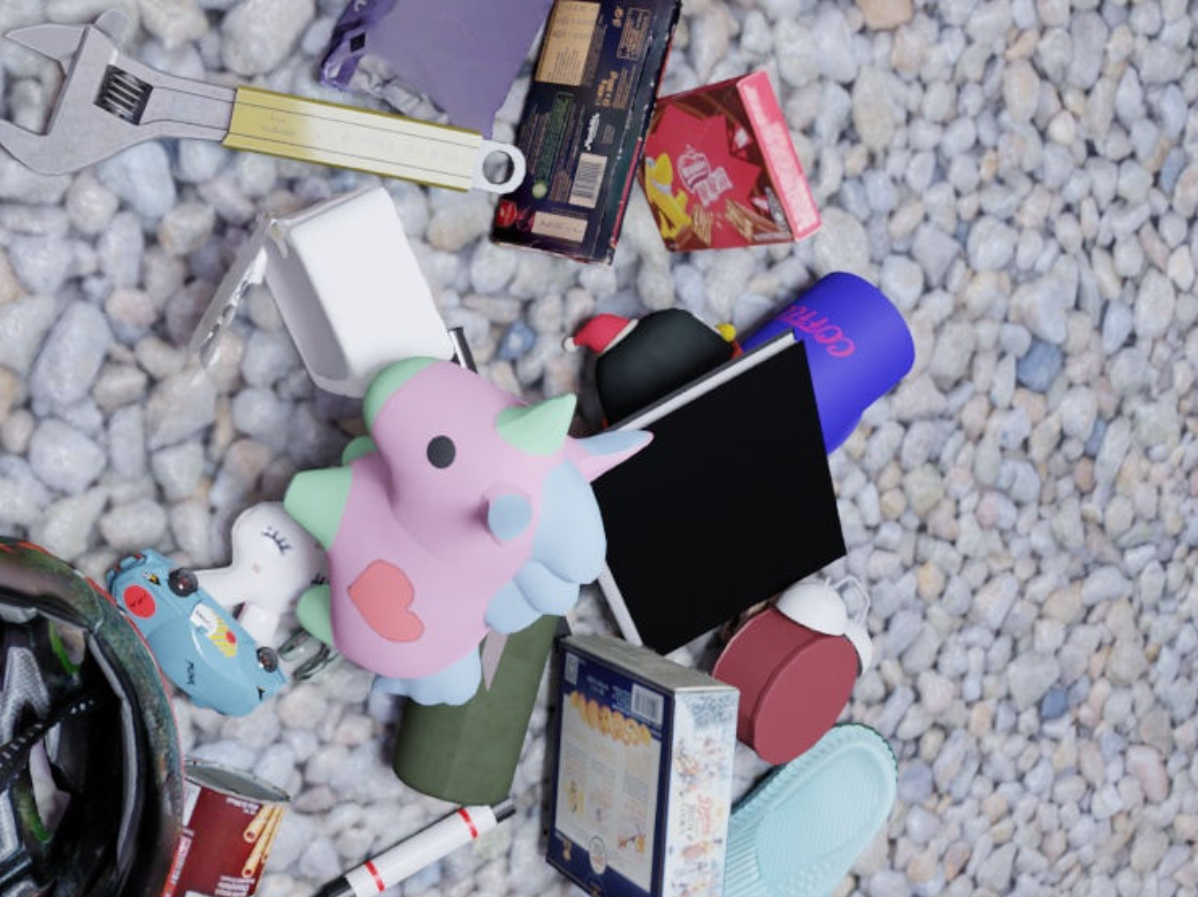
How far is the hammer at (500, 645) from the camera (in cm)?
89.1
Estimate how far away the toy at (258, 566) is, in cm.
81.0
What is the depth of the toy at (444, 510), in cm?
73.8
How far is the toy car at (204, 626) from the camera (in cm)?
78.5
